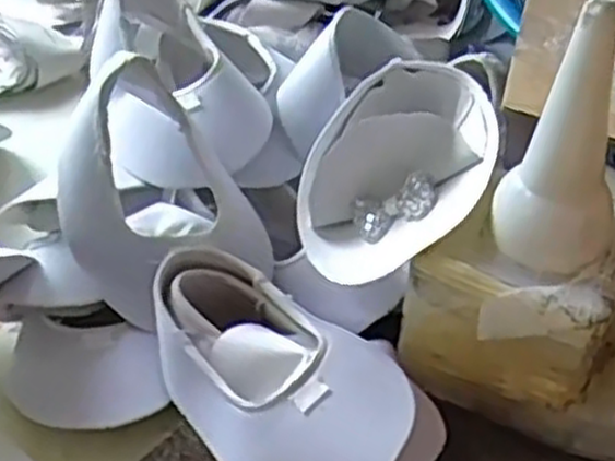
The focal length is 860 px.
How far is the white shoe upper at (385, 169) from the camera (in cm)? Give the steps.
Edge pixels: (392, 61), (392, 273)
Actual span ≈ 13.9 cm
Span in the image = 273 − 61 = 212 px
Distance from the camera = focal length × actual span / span in the image = 860 × 13.9 / 212 = 56.4 cm
